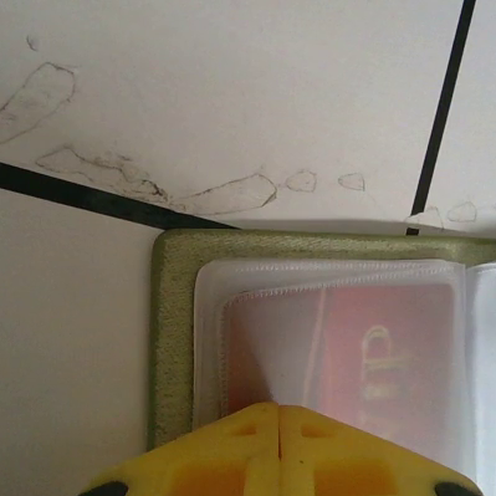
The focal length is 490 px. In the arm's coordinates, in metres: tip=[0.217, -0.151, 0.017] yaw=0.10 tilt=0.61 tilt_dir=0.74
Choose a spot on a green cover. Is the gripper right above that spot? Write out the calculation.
Green cover: at (182, 251)
Going straight down, the gripper lands at: (248, 410)
Offset right in the picture ≈ -0.014 m
Offset up in the picture ≈ 0.034 m
Picture right, in the arm's axes = (cos(yaw), sin(yaw)) = (cos(0.10), sin(0.10)) = (0.995, 0.100)
Picture up, in the arm's axes = (-sin(yaw), cos(yaw)) = (-0.100, 0.995)
Move = offset right · picture right + offset up · picture up = -0.014 · (0.995, 0.100) + 0.034 · (-0.100, 0.995) = (-0.017, 0.032) m
New position = tip + move = (0.217, -0.151) + (-0.017, 0.032) = (0.200, -0.119) m
Length of the move = √((-0.017)² + 0.032²) = 0.036 m
Lined up (within 0.02 m)? 0.036 ≥ 0.02, so no
